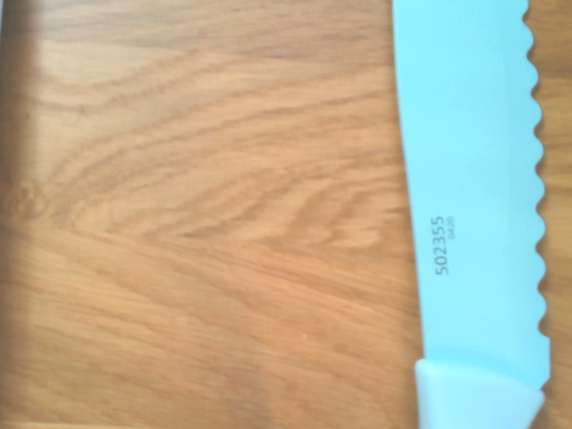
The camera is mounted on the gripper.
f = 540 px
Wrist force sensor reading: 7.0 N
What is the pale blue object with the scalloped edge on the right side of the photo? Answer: It is a knife with a serrated blade.
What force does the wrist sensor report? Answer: The wrist sensor reports a force of 7.0 N.
Distance of the knife near (474, 206) from the lens? No need to be exact. Answer: 14 centimeters.
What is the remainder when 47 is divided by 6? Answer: The remainder is 5.
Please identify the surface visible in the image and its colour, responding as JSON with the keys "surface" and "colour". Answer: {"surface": "wood-grained surface", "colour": "brown"}
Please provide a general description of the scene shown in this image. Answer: A light blue serrated knife lies along the right side of the image, with part of its pale handle visible at the bottom. The number 502355 is printed on the blade. The rest of the view is mostly a brown surface with a pronounced wood grain.
